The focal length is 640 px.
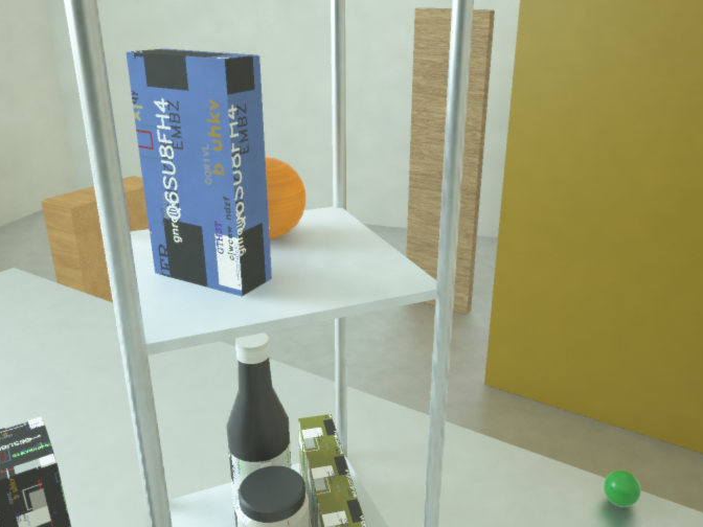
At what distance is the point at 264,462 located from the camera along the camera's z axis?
2.015ft

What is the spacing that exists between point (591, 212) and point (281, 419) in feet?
4.34

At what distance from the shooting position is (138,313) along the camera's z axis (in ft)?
1.30

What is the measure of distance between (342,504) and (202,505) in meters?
0.20

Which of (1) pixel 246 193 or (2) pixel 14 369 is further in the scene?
(2) pixel 14 369

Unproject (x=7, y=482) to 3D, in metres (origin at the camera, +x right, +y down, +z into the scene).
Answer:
(-0.208, 0.133, 0.400)

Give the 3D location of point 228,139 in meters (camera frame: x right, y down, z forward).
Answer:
(-0.081, -0.082, 0.430)

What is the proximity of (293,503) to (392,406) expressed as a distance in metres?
0.36

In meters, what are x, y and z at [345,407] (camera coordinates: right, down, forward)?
(-0.007, 0.172, 0.770)

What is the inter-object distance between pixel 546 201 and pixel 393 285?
1.37 meters

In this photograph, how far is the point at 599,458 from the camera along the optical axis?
1735 mm

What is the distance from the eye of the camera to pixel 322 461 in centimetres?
65.2

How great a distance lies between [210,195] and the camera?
45.5 cm

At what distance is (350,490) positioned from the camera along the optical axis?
61.3 cm

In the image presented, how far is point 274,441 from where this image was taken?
611 mm

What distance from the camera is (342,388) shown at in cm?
75.7

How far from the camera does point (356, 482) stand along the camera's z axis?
2.457 feet

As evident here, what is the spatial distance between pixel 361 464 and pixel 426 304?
6.060ft

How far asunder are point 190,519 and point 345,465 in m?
0.19
